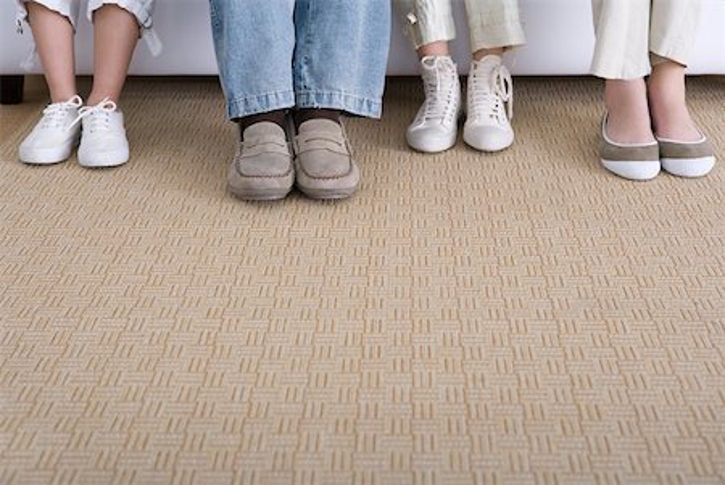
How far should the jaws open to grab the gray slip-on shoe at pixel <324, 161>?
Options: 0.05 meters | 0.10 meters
0.10 meters
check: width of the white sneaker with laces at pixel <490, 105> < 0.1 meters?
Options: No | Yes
Yes
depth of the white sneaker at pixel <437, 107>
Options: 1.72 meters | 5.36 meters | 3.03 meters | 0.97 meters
3.03 meters
